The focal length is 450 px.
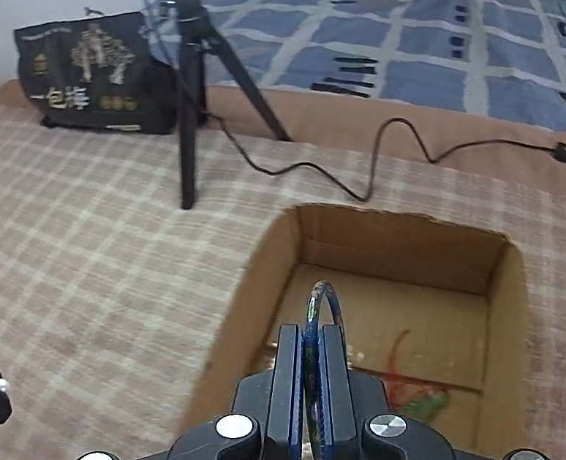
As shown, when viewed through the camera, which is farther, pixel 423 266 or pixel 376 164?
pixel 376 164

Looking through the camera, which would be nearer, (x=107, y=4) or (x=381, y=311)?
(x=381, y=311)

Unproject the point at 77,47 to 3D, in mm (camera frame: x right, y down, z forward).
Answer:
(-247, -214, 465)

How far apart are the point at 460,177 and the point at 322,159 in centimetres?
13.8

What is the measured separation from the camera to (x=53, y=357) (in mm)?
321

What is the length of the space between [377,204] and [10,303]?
353 mm

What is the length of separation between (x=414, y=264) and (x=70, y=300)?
28.6 centimetres

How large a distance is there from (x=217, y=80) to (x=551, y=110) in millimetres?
457

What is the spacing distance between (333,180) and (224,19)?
524 millimetres

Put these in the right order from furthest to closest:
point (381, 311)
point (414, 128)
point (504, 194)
point (414, 128) > point (504, 194) > point (381, 311)

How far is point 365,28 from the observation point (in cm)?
70.2

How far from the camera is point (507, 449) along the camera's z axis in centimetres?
19.9

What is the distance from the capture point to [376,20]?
2.384 feet

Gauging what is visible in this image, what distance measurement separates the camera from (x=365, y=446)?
0.075 m

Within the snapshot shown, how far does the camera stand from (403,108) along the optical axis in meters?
0.493

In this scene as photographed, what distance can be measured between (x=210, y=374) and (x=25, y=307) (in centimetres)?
22.4

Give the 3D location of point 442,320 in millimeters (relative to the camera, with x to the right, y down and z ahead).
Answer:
(113, 65, 302)

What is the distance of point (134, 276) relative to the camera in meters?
0.370

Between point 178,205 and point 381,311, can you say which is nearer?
point 381,311

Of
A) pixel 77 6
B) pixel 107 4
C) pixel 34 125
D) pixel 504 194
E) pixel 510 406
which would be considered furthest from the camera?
pixel 107 4

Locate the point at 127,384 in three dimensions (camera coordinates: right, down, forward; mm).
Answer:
(-114, 112, 302)

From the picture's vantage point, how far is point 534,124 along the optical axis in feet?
1.577

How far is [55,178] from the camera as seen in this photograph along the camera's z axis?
1.571ft
